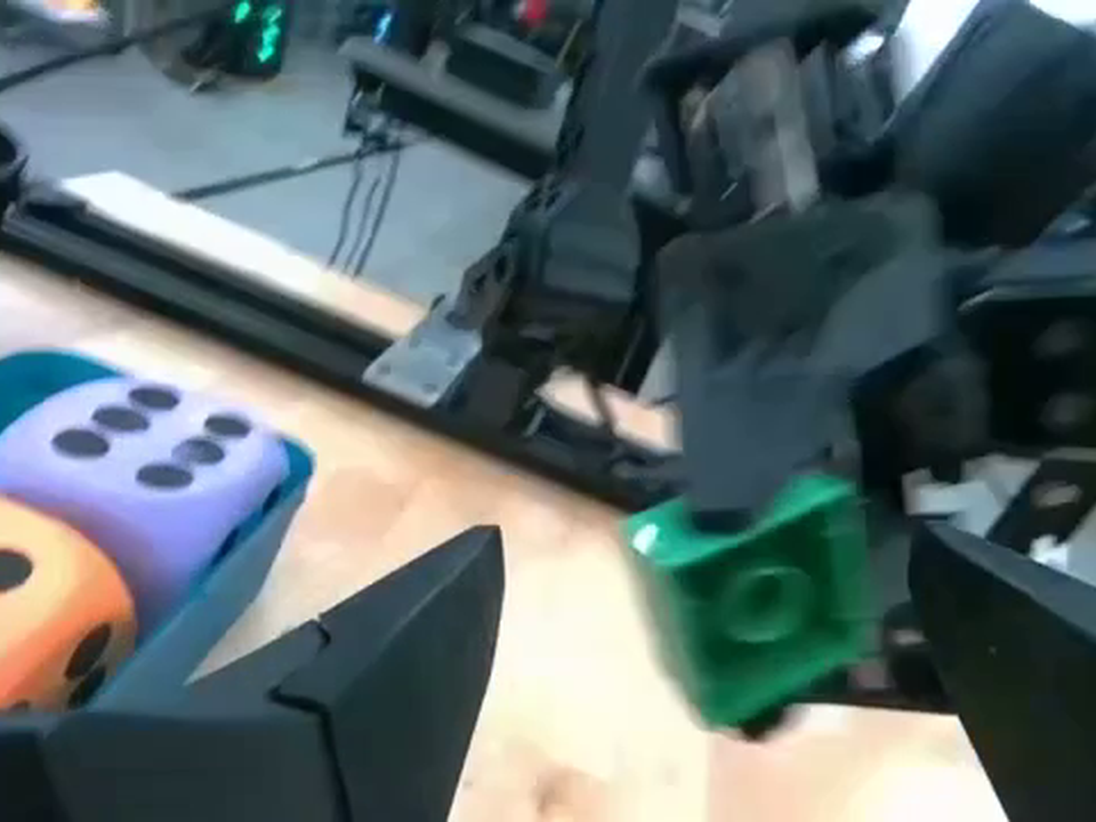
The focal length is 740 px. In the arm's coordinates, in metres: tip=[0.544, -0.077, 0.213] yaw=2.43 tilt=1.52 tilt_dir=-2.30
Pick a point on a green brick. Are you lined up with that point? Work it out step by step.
Green brick: pixel (756, 601)
Going straight down, the gripper lands at: (672, 602)
Error right in the image ≈ 0.015 m
Error up in the image ≈ 0.005 m
Image right, in the arm's axes = (cos(yaw), sin(yaw)) = (cos(2.43), sin(2.43)) = (-0.757, 0.653)
Image up, in the arm's axes = (-sin(yaw), cos(yaw)) = (-0.653, -0.757)
Move = error right * image right + error up * image up = 0.015 * (-0.757, 0.653) + 0.005 * (-0.653, -0.757) = (-0.015, 0.006) m
New position = tip + move = (0.544, -0.077) + (-0.015, 0.006) = (0.529, -0.071) m
Length of the move = sqrt((-0.015)^2 + 0.006^2) = 0.016 m
Lined up (within 0.02 m)? 0.016 < 0.02, so yes
